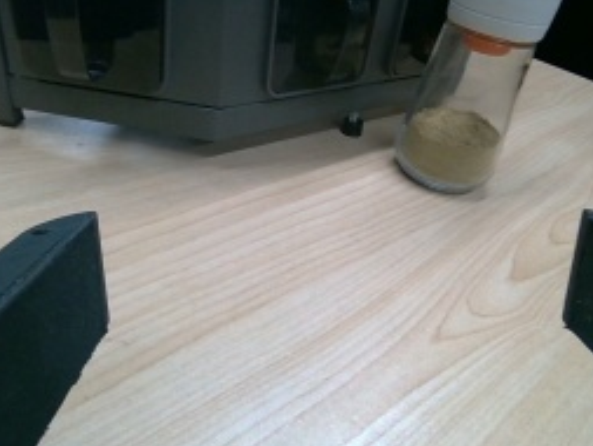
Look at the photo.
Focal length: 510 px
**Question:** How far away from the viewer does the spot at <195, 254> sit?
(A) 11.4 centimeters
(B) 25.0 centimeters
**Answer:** B

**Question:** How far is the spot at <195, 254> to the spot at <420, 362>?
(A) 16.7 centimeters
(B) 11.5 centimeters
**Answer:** B

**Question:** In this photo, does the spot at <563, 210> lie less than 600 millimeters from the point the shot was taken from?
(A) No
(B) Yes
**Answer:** B

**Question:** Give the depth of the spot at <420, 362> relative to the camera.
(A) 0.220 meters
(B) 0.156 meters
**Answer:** A

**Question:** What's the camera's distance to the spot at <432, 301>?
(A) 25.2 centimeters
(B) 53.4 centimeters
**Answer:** A

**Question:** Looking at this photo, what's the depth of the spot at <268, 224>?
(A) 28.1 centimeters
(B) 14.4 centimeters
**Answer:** A

